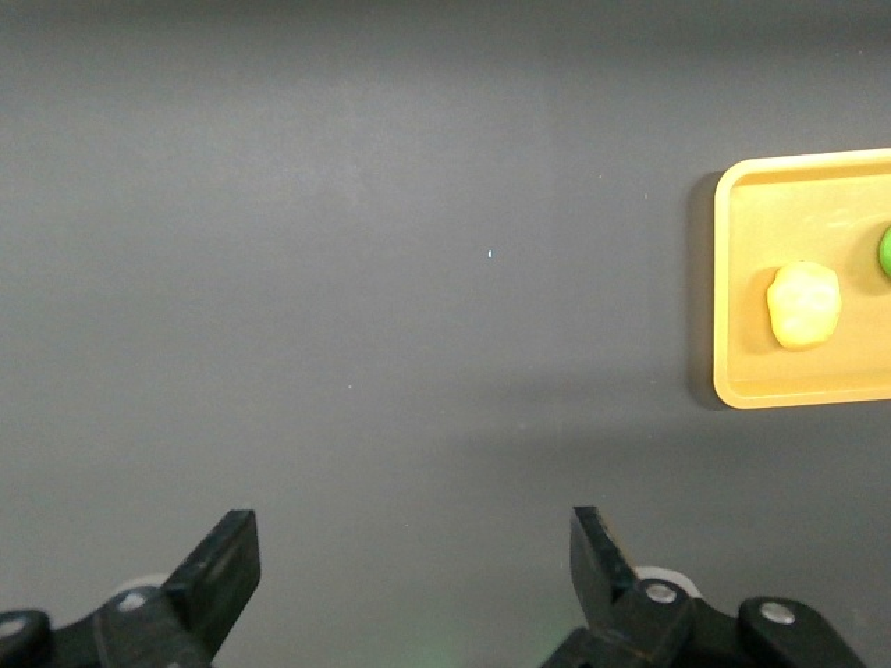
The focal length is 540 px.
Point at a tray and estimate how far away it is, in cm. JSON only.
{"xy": [799, 208], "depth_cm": 57.5}
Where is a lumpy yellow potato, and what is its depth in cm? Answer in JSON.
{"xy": [805, 292], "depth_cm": 54.7}
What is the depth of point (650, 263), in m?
0.593
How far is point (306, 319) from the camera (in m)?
0.615
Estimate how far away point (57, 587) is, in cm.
68.5
